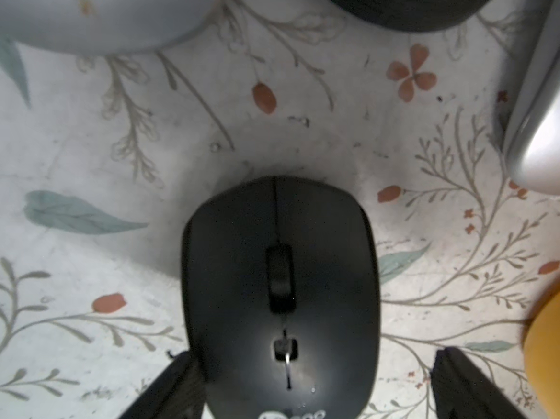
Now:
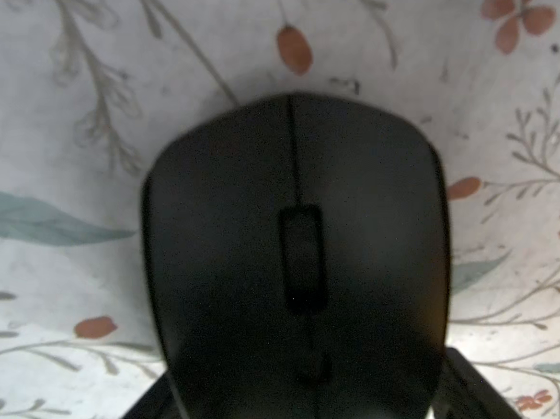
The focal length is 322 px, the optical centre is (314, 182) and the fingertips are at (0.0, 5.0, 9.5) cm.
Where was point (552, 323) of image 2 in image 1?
[473, 305]
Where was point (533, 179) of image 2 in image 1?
[439, 187]
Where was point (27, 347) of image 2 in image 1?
[52, 319]
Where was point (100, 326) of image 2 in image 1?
[113, 302]
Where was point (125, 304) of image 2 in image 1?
[134, 283]
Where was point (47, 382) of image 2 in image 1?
[64, 353]
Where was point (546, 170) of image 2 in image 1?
[447, 181]
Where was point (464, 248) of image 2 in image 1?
[395, 240]
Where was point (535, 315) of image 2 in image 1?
[458, 298]
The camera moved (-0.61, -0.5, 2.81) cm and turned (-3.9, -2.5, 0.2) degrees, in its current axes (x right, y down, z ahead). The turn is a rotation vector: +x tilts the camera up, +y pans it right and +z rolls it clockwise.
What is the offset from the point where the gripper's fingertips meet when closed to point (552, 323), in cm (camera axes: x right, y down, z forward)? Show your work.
Match in image 1: (473, 305)
Lens distortion: small
Corrected for the turn = (473, 305) rotated by (3.9, 2.5, -0.2) degrees = (487, 282)
Parallax in x = 487 - 552 = -65 px
Pixels from centre = 487 - 314 = 173 px
Depth = (focal length * move right - pixels from centre * move ahead) / parallax = (322 * (-0.61) - 173 * 2.81) / (-65) = (-196.42 - 486.13) / (-65) = -682.55 / (-65) = 10.5 cm
Right of the camera: about 7.8 cm
Down from the camera: about 4.3 cm
Offset = (right, down, depth) - fingertips = (7.8, 4.3, 10.5) - (0.0, 5.0, 9.5) = (7.8, -0.7, 1.0) cm
If I closed now, would that point be between the fingertips? no
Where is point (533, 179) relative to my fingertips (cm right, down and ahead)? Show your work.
Match in image 1: (439, 187)
Lens distortion: small
Corrected for the turn = (439, 187) rotated by (3.9, 2.5, -0.2) degrees = (456, 164)
Parallax in x = 456 - 533 = -77 px
Pixels from centre = 456 - 314 = 142 px
Depth = (focal length * move right - pixels from centre * move ahead) / parallax = (322 * (-0.61) - 142 * 2.81) / (-77) = (-196.42 - 399.02) / (-77) = -595.44 / (-77) = 7.7 cm
Right of the camera = (x - centre x) * depth / focal length = (533 - 314) * 7.7 / 322 = 5.2 cm
Down from the camera = (y - centre y) * depth / focal length = (179 - 182) * 7.7 / 322 = -0.1 cm
Offset = (right, down, depth) - fingertips = (5.2, -0.1, 7.7) - (0.0, 5.0, 9.5) = (5.2, -5.1, -1.8) cm
If I closed now, would that point be between the fingertips? no
